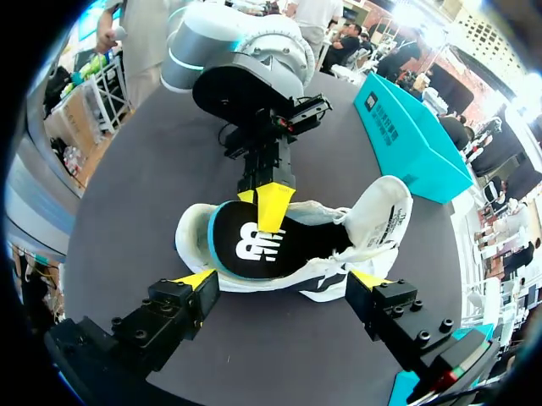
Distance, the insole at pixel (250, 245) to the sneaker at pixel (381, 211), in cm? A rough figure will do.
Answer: The actual distance between the insole at pixel (250, 245) and the sneaker at pixel (381, 211) is close to 11 centimetres.
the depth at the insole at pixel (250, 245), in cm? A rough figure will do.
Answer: Looking through the camera, the insole at pixel (250, 245) is about 13 centimetres away.
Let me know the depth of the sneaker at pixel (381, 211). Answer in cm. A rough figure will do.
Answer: Measured from the camera, the sneaker at pixel (381, 211) is 13 centimetres away.
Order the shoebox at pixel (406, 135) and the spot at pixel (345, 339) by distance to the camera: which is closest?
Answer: Looking at the shoebox at pixel (406, 135) and the spot at pixel (345, 339), the camera sits closer to the spot at pixel (345, 339).
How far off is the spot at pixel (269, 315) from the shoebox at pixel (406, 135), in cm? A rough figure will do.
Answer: Going straight from the shoebox at pixel (406, 135) to the spot at pixel (269, 315) covers 40 centimetres.
